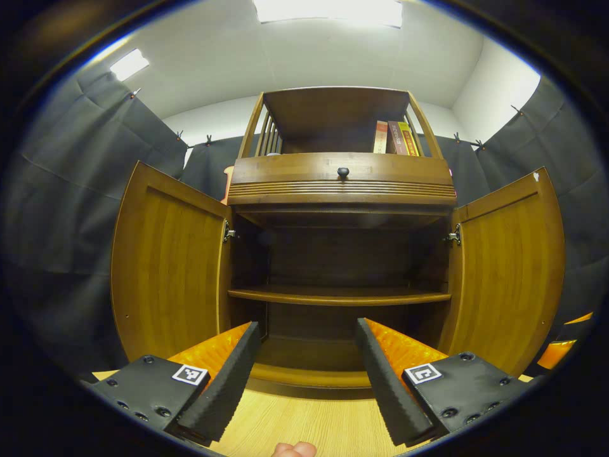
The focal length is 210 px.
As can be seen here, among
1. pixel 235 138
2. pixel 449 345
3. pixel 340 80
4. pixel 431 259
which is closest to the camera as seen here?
pixel 449 345

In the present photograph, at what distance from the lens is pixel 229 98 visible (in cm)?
193.1

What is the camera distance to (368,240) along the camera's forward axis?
29.72 inches

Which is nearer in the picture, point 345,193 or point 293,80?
point 345,193

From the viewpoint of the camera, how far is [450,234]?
378mm

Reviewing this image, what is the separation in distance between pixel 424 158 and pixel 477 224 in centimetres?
24.4

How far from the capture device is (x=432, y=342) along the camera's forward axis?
391 millimetres

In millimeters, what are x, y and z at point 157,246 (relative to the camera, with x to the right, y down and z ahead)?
(-237, 32, 264)

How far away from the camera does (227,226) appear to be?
0.458 meters

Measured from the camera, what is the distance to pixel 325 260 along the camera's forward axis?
30.19 inches

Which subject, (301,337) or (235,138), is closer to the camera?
(301,337)

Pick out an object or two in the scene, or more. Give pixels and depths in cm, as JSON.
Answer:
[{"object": "shoe cabinet", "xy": [338, 184], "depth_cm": 45.3}]

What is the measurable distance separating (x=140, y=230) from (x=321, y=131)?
89.4 centimetres

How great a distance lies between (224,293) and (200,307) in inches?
3.52

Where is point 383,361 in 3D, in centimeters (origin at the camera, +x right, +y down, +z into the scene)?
(4.4, 8.4, 8.4)

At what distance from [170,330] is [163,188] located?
280mm

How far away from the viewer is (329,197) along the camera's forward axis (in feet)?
1.466

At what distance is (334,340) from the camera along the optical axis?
0.714 metres
